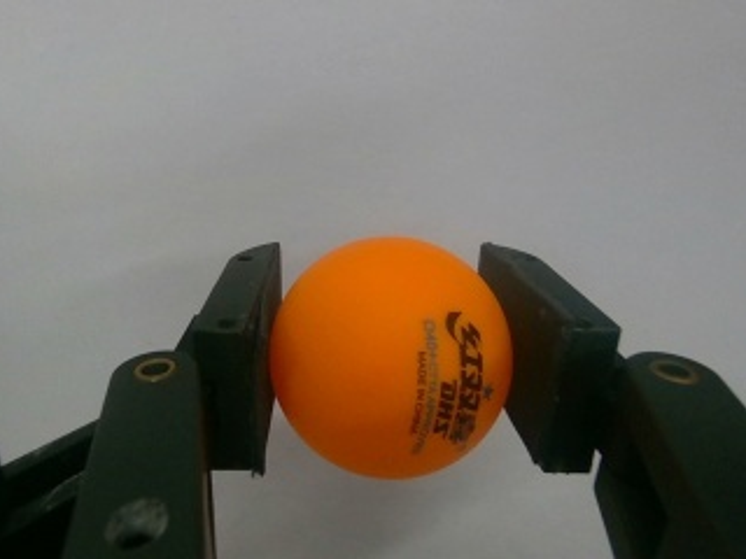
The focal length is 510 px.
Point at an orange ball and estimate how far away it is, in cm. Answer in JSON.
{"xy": [392, 336], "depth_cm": 8.0}
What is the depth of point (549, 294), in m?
0.08
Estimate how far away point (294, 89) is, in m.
0.19
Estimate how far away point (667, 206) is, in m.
0.18
